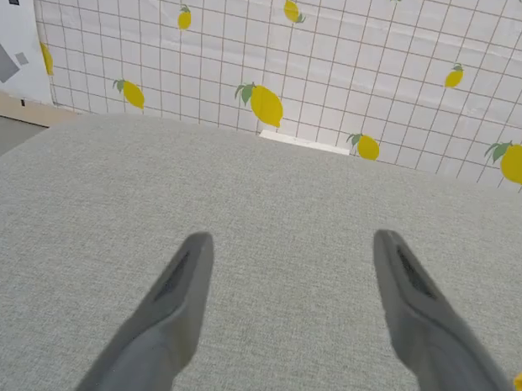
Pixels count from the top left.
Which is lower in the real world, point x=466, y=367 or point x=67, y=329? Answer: point x=67, y=329
